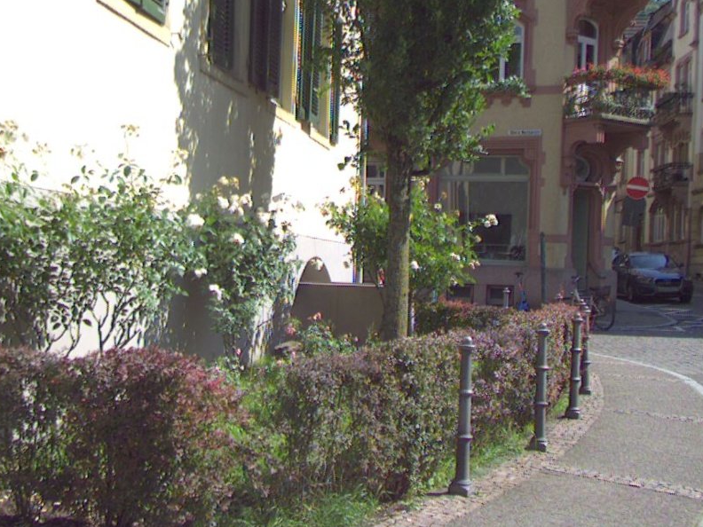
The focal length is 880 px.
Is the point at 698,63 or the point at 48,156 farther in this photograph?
the point at 698,63

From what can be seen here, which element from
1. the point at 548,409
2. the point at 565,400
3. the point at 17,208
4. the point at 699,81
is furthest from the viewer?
the point at 699,81

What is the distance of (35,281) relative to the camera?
16.0 feet

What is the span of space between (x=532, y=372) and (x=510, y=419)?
15.0 inches

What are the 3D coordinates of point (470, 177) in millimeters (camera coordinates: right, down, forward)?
(3075, -2198, 24380)

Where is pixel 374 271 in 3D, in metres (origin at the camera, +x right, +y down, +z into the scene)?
(0.25, 0.10, 11.25)

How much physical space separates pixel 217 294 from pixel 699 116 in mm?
44127

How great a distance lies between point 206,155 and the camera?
26.6ft

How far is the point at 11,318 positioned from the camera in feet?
16.0

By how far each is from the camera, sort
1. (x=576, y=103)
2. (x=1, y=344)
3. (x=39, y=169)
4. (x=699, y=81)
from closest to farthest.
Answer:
1. (x=1, y=344)
2. (x=39, y=169)
3. (x=576, y=103)
4. (x=699, y=81)

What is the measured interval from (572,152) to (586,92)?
4.83 feet

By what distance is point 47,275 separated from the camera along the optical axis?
16.0ft

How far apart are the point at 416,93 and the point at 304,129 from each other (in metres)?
2.19

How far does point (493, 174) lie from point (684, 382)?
542 inches

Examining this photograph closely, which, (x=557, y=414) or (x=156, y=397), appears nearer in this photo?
(x=156, y=397)

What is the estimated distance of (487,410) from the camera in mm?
6033

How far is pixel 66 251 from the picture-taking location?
4847mm

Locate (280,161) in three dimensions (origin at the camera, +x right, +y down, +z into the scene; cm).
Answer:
(-87, -116, 1052)

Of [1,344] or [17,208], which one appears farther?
[1,344]

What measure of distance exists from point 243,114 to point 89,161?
3.93 metres

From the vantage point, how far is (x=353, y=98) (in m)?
9.09

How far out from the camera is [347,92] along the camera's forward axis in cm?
924

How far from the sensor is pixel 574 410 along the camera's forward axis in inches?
326
